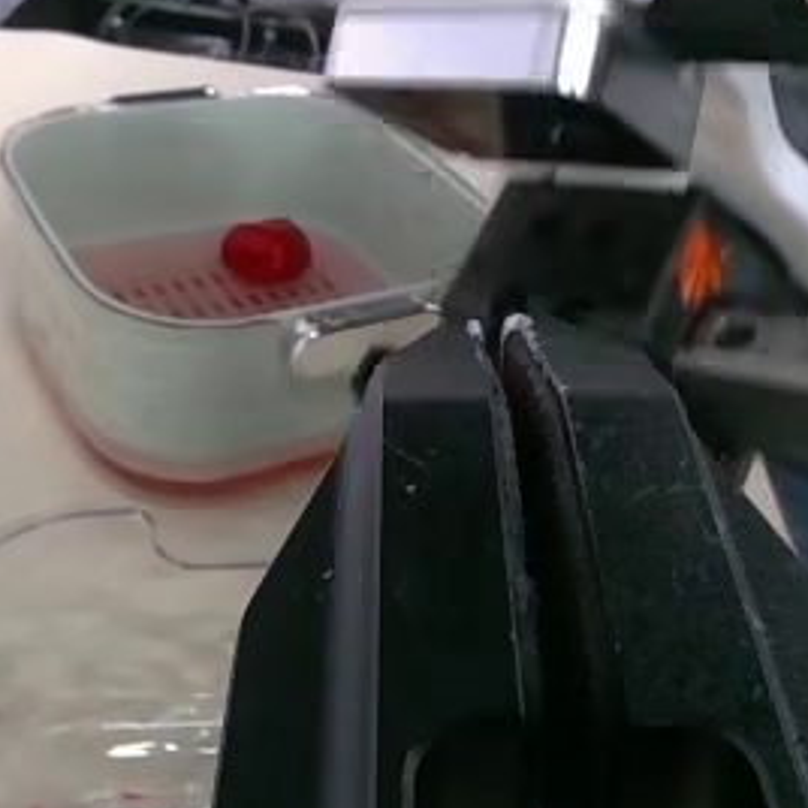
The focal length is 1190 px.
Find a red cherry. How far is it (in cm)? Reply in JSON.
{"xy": [266, 254], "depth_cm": 45.8}
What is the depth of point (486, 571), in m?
0.063
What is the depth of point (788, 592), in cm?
6.5
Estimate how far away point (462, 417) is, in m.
0.073
